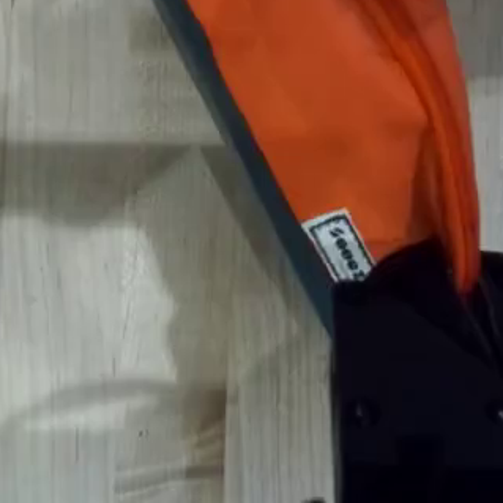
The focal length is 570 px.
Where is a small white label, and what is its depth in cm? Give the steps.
Position in the image: (338, 245)
Edges: (320, 257), (359, 236)
Apparent size = √((359 − 320)² + (257 − 236)²) = 44 px
Actual size ≈ 1.6 cm
Distance from the camera = focal length × actual size ÷ apparent size = 570 × 1.6 ÷ 44 = 20.7 cm
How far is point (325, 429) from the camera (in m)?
0.27
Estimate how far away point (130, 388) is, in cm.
24.1
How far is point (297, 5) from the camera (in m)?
0.19
